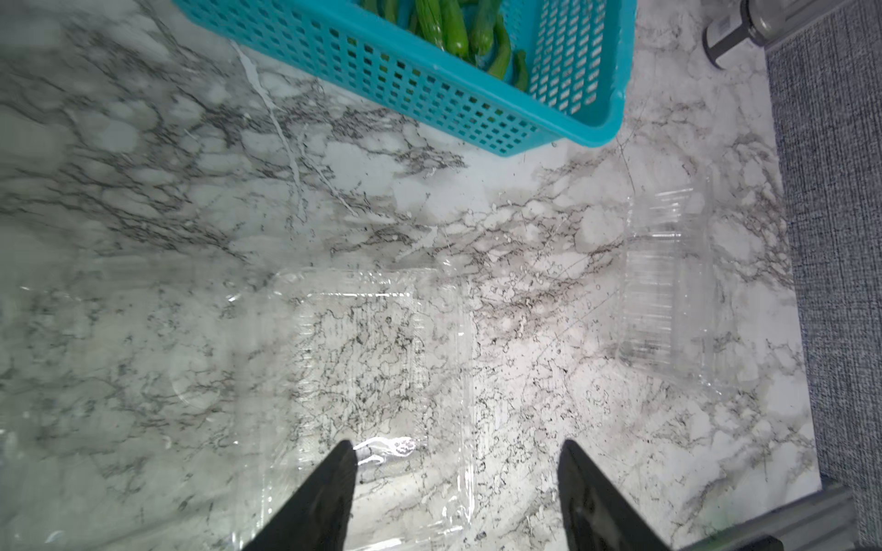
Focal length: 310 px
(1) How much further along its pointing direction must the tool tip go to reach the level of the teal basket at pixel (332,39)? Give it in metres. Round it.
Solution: 0.17
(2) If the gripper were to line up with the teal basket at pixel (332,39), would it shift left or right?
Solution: left
